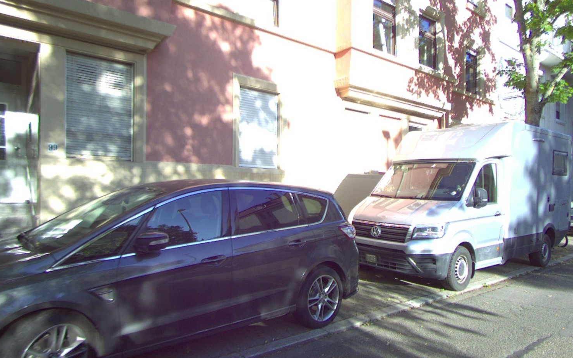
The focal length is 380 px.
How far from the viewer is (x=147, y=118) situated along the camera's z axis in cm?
699

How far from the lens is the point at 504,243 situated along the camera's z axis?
23.5 feet

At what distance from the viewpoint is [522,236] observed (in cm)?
767

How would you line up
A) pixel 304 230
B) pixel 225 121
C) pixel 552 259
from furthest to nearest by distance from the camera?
pixel 552 259 → pixel 225 121 → pixel 304 230

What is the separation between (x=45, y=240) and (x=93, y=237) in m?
0.62

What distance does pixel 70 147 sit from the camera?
20.6 feet

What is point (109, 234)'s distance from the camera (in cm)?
288

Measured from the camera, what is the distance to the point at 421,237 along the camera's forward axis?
19.7 ft

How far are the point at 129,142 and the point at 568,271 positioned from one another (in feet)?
28.6

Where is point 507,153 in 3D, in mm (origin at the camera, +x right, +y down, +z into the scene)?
(3944, -436, 7225)

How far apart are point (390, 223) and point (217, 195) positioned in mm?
3477

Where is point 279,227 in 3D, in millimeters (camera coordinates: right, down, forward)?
(-81, 501, 4113)

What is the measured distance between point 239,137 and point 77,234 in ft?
18.4

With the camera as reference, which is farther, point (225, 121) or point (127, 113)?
point (225, 121)

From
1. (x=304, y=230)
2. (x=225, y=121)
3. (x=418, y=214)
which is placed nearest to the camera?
(x=304, y=230)

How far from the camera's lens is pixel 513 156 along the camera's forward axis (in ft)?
24.4

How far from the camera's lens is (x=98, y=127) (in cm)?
655

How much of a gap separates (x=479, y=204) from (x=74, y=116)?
6.95 metres

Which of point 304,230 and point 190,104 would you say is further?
point 190,104

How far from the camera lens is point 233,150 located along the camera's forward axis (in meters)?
8.21

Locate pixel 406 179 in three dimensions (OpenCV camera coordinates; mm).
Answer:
(2222, 20, 7347)

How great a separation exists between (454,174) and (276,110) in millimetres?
4067

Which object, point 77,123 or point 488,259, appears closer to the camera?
point 77,123
